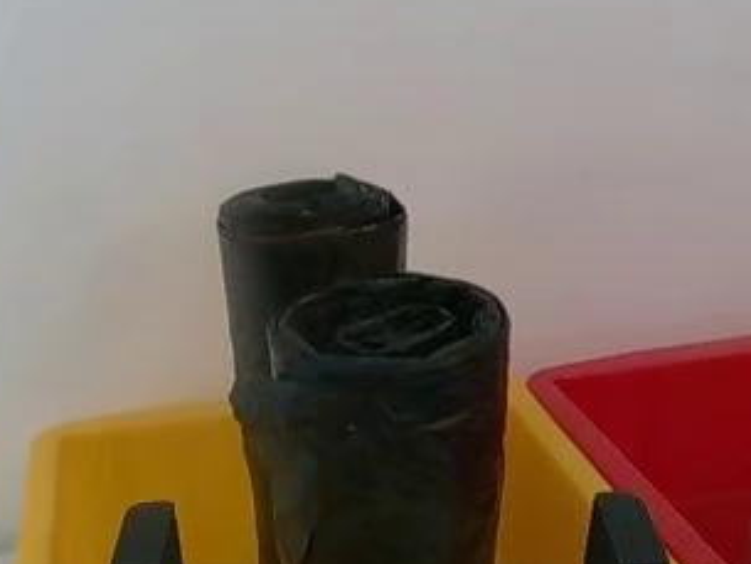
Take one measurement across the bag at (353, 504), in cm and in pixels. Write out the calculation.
Physical size ≈ 4.6 cm
Edges: (264, 504), (498, 504)
Apparent size = 498 - 264 = 234 px
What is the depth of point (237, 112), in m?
0.338
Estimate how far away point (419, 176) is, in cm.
36.2
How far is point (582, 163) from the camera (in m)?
0.377
